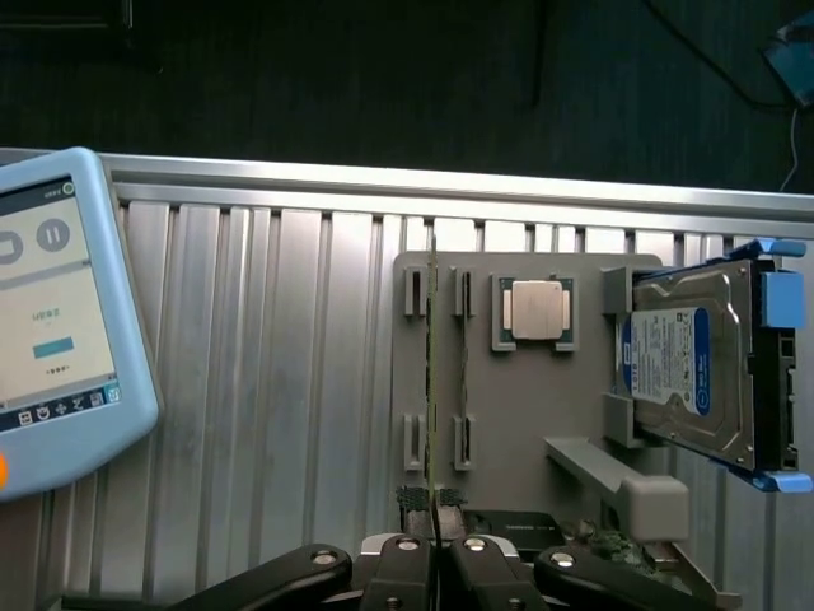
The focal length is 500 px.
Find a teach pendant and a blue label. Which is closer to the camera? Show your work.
Teach pendant: pixel (57, 332), depth ≈ 34.6 cm
Blue label: pixel (681, 369), depth ≈ 29.1 cm
Compare the depths: 29.1 < 34.6
Closer: blue label
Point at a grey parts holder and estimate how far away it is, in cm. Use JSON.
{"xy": [509, 420], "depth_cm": 37.8}
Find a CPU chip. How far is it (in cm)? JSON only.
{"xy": [536, 311], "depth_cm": 36.9}
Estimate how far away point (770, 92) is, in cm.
128.9
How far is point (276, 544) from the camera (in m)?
0.373
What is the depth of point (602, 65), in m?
1.268
